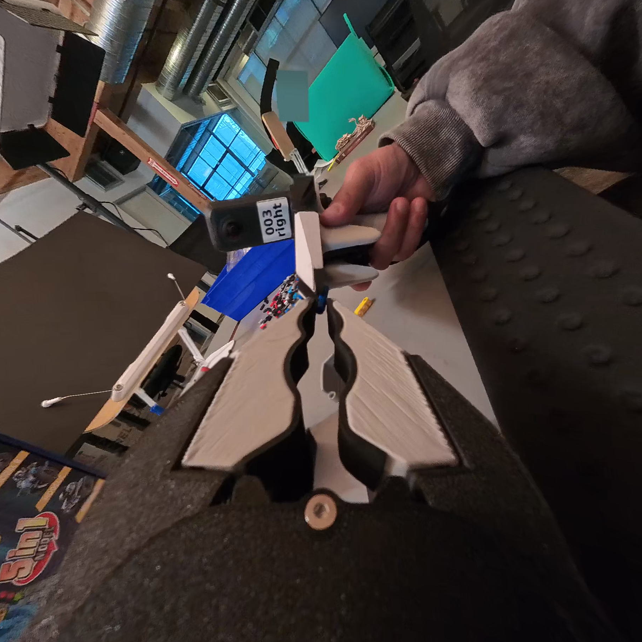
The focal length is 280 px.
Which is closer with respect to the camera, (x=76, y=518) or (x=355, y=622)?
(x=355, y=622)

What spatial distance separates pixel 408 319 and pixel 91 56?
0.976 meters

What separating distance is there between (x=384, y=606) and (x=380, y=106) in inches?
61.15

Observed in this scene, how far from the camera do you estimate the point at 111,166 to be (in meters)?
5.131

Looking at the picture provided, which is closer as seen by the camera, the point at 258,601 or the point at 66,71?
the point at 258,601

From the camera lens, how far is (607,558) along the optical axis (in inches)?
3.32

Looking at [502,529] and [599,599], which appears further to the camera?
[599,599]

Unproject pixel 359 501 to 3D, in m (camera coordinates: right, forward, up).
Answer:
(0.025, 0.180, -0.117)

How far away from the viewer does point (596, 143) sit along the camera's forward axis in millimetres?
202

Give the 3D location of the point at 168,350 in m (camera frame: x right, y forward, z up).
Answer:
(-1.368, 2.572, -0.275)

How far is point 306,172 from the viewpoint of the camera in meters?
1.759

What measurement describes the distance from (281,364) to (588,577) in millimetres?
118

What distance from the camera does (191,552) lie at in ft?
0.150

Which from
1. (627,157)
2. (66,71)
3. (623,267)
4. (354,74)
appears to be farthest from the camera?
(354,74)

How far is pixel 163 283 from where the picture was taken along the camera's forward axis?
59.8 centimetres

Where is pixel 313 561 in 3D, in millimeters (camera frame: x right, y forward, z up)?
(-1, 45, -39)

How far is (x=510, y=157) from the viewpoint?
22.6 centimetres

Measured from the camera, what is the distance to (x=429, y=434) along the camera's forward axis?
69 mm

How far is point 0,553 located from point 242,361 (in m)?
0.415

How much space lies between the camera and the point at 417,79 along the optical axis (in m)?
2.550

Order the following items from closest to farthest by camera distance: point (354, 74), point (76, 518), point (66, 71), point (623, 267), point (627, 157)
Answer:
1. point (623, 267)
2. point (627, 157)
3. point (76, 518)
4. point (66, 71)
5. point (354, 74)

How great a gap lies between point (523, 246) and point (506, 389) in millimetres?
100

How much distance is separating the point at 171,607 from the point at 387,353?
0.255 ft
